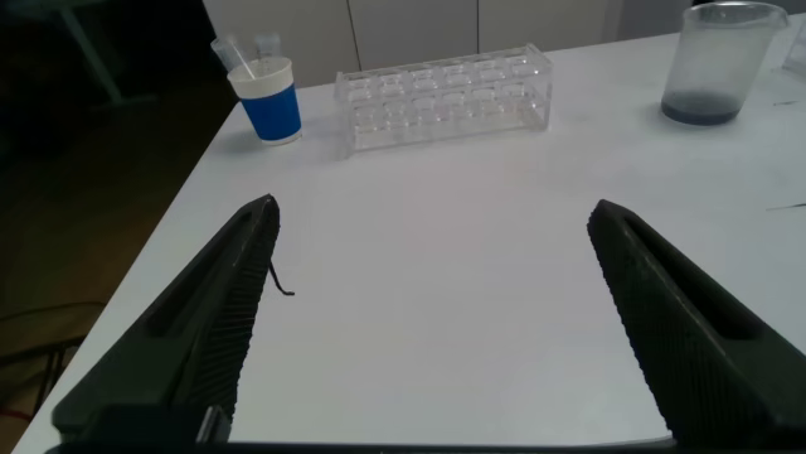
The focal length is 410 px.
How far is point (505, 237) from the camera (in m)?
0.347
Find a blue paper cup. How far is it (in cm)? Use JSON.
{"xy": [267, 93], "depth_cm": 48.0}
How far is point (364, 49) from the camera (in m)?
1.313
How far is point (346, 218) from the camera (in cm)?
39.5
